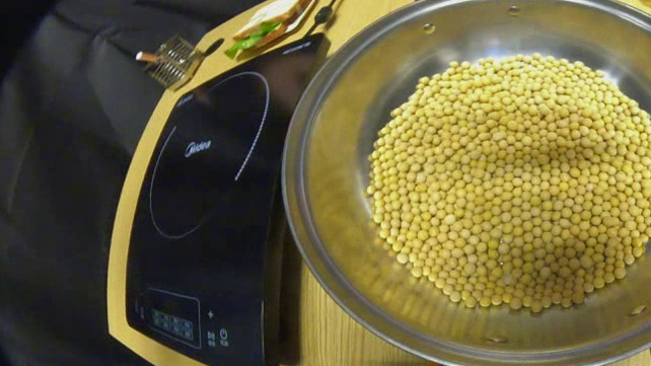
What distance separates pixel 573,28 from the camera? I need it in millimeters. 156 mm
What depth does the camera see pixel 198,222 at? I need it in millimeters. 254 mm
What distance is pixel 526,37 from the camera at? I need it in millimeters. 184 mm
Find the real distance, not the image one, between pixel 500,43 and pixel 198,222. I need it in millimeters. 280 mm
Compared with pixel 489,137, is pixel 474,255 closer to the camera? yes
Depth to pixel 500,43, please. I need it in millimeters. 197 mm
Report the depth value at pixel 190,197. I need it in millimeters. 276 mm
Find the real distance, not the image one, between pixel 526,37 and pixel 489,137. I need it in millimeters. 101 mm
